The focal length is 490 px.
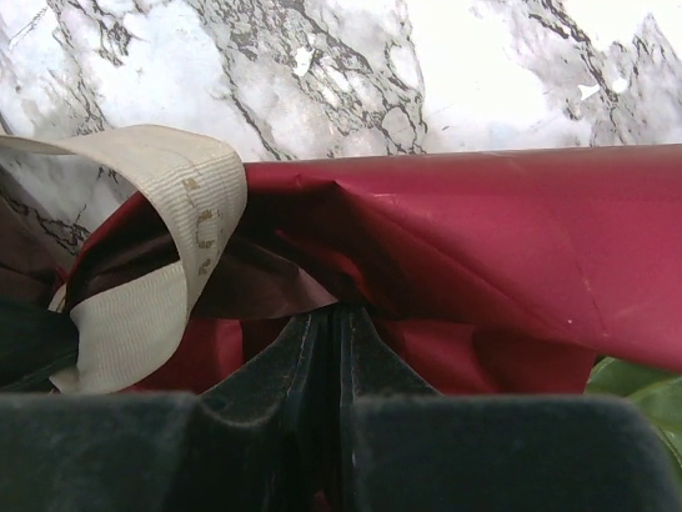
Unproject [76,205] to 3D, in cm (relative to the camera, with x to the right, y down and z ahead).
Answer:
(-8.6, -1.6, 16.0)

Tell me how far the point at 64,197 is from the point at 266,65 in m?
0.078

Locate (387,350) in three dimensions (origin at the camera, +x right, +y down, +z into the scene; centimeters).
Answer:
(0.9, 1.9, 9.8)

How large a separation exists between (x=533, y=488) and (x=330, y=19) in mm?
145

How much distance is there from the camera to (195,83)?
15.2 cm

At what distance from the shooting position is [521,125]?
0.480 ft

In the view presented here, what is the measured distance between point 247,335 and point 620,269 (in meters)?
0.091

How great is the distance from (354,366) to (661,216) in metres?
0.071

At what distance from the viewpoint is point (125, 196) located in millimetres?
158

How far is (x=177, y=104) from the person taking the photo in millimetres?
153

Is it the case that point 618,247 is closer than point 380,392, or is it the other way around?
point 380,392

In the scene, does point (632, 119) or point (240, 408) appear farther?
point (632, 119)

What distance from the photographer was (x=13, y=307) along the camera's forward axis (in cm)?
12.4

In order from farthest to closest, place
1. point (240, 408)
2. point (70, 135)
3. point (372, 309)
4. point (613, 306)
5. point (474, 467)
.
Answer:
1. point (70, 135)
2. point (372, 309)
3. point (613, 306)
4. point (240, 408)
5. point (474, 467)

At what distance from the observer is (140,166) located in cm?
10.4

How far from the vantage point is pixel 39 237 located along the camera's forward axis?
16.3cm

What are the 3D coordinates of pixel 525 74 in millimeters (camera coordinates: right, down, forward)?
(55, -55, 144)

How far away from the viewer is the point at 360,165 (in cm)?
11.8

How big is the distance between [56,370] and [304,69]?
107 millimetres

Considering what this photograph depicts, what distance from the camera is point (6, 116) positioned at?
157mm

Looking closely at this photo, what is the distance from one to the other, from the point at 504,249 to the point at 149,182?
7.5cm

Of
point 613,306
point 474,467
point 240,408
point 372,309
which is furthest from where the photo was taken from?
point 372,309
